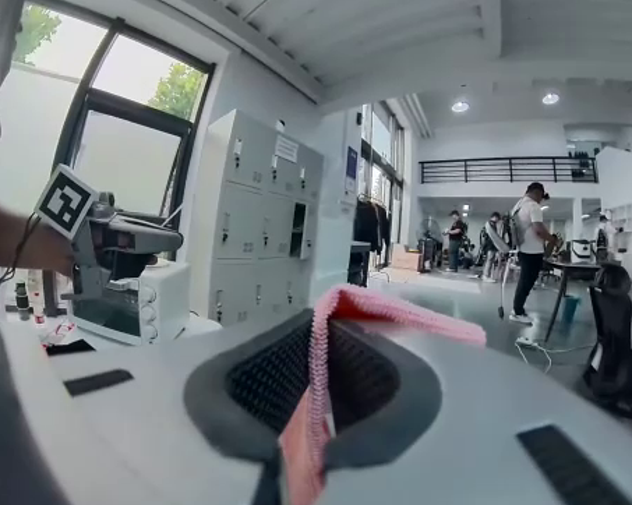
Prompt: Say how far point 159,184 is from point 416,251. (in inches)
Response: 209.5 inches

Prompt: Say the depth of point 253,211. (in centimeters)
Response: 125.2 centimeters

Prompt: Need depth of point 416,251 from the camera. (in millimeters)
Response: 5092 millimeters

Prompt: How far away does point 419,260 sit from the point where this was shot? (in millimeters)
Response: 4898 millimeters

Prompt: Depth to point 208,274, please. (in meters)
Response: 1.123 meters

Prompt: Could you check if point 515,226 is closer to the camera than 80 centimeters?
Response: no

